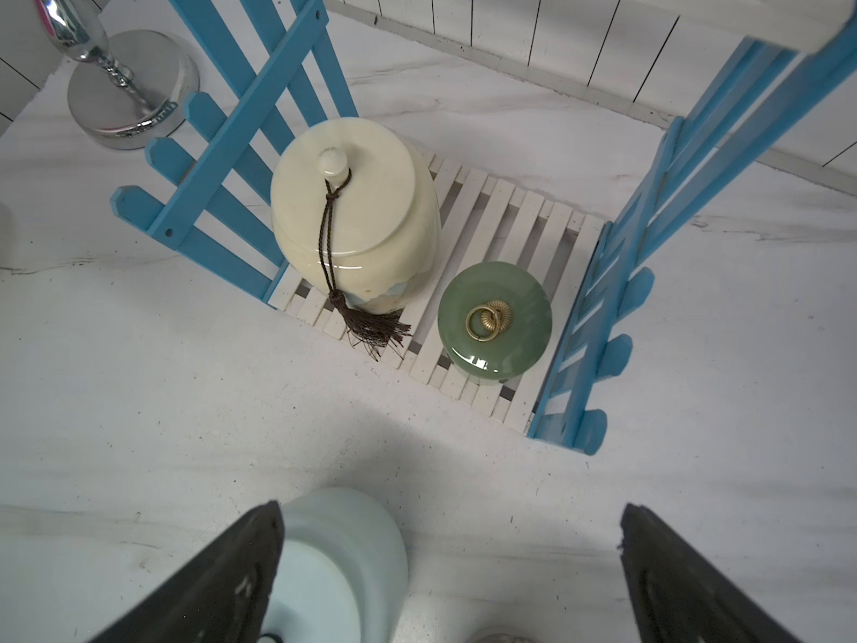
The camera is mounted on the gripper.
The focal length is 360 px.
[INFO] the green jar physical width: 7.8 cm.
